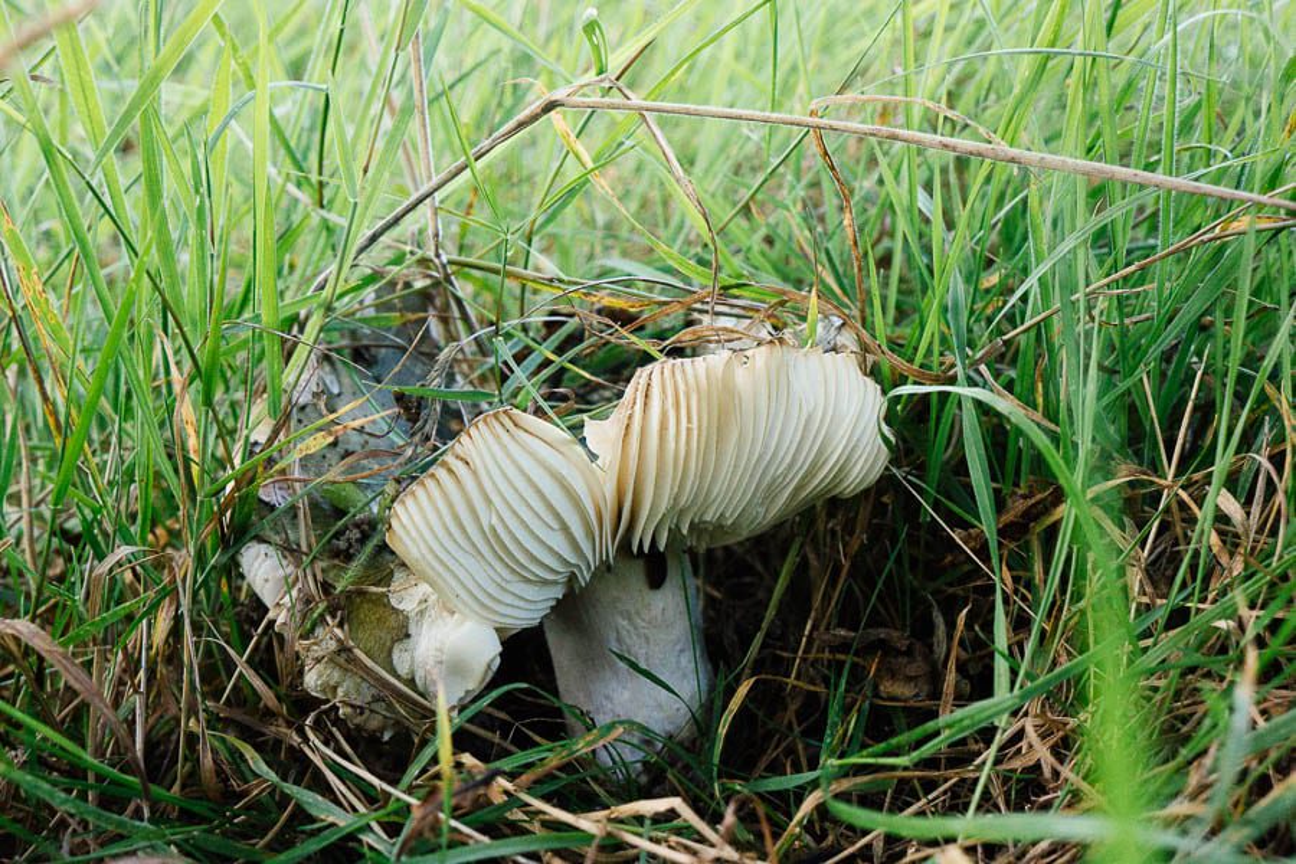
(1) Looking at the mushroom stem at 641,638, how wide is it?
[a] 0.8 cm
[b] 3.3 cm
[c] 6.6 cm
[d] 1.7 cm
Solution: [b]
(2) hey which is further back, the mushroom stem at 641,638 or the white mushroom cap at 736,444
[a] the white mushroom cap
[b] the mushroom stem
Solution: [b]
